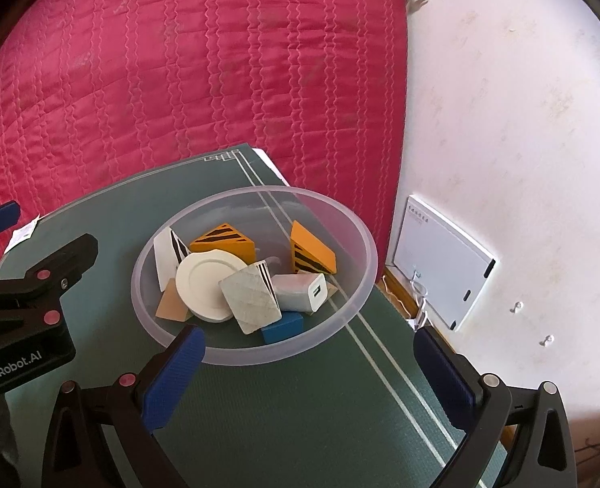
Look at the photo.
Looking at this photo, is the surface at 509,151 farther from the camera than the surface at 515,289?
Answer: No.
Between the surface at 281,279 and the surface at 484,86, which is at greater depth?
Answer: The surface at 484,86.
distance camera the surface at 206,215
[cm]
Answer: 28.2 centimetres.
